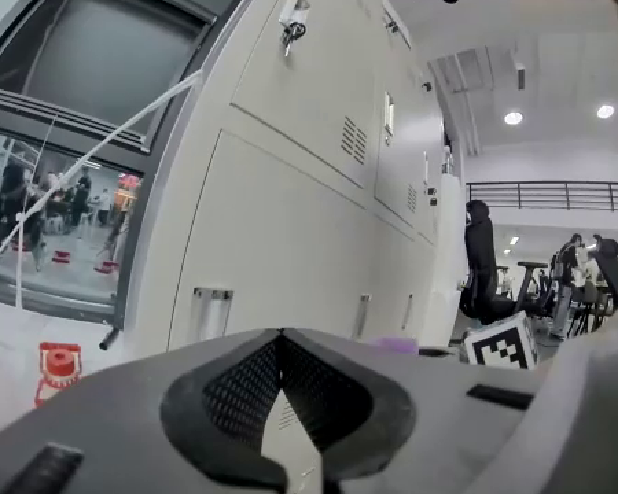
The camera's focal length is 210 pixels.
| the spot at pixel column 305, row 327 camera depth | 28.4cm. |
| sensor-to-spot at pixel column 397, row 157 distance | 45.0cm. |
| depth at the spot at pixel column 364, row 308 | 39.8cm. |
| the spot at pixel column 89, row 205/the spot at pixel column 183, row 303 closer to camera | The spot at pixel column 183, row 303. |
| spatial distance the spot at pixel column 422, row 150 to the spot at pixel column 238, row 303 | 69.9cm. |
